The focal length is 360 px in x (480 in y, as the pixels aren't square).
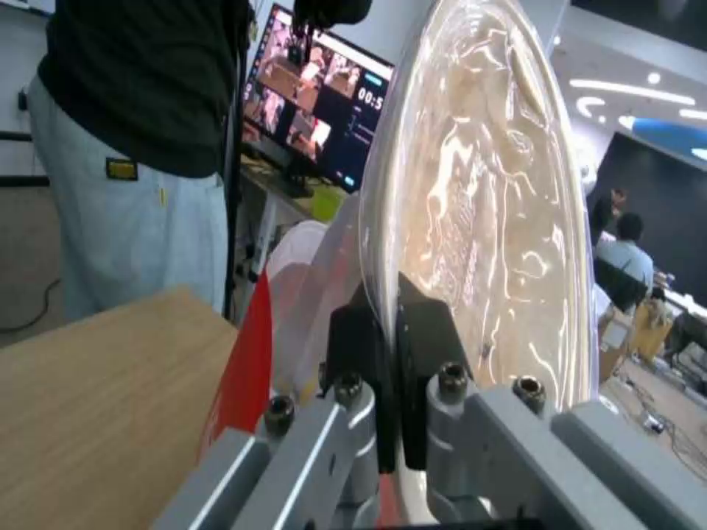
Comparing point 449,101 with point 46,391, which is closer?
point 449,101

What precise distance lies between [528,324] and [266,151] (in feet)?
4.339

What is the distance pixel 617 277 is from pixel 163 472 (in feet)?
8.633

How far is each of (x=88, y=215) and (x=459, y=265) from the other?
722 mm

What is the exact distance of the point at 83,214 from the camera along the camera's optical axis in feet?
2.140

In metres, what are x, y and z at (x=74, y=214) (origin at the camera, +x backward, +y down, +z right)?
(-0.658, -0.085, -0.526)

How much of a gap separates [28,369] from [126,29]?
0.422 meters

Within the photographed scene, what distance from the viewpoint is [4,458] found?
0.321 m

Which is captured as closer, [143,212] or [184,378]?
[184,378]

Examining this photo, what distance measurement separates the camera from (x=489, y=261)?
0.646 feet

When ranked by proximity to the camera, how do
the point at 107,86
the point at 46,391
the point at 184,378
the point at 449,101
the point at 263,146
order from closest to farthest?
1. the point at 449,101
2. the point at 46,391
3. the point at 184,378
4. the point at 107,86
5. the point at 263,146

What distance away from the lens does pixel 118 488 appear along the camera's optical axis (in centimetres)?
34.1

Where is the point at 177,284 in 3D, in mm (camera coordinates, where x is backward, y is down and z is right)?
(-762, 16, -380)

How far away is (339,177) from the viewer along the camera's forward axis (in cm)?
123.6

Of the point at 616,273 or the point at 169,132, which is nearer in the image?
the point at 169,132

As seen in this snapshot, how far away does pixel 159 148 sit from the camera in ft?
2.165

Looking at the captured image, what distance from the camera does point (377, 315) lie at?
12.6 cm

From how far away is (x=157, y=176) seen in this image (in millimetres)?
672

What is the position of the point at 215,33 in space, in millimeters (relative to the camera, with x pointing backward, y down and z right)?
(-668, -343, -264)

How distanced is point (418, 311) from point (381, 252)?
2.0 cm

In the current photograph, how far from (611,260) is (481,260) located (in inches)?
102.55

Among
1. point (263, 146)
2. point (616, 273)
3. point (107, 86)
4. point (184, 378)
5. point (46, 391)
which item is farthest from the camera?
point (616, 273)

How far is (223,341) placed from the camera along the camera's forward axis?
1.762ft
